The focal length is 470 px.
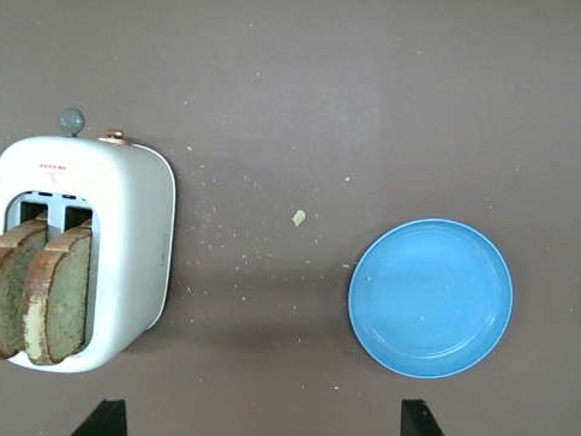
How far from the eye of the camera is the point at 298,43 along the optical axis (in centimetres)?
55.6

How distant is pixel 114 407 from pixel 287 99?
470 mm

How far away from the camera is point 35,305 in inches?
13.79

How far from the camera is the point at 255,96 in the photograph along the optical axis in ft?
1.85

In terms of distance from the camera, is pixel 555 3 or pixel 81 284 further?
pixel 555 3

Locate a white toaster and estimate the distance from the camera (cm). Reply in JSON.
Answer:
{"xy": [136, 230], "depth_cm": 44.4}

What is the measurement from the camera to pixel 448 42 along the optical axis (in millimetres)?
551

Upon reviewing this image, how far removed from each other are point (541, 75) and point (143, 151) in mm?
473

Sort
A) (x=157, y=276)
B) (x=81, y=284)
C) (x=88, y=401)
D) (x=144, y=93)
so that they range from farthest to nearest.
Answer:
(x=88, y=401) → (x=144, y=93) → (x=157, y=276) → (x=81, y=284)

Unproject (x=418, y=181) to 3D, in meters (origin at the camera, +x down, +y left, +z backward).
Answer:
(-0.044, -0.156, -0.566)

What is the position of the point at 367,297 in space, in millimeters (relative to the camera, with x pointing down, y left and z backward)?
(98, -96, -572)

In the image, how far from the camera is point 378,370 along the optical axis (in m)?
0.59

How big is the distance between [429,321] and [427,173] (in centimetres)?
18.3

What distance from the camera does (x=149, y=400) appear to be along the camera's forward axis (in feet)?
1.97

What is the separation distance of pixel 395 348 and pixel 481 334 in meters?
0.11

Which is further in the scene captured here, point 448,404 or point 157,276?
point 448,404

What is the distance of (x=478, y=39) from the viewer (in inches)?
21.62

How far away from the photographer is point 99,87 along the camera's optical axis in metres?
0.57
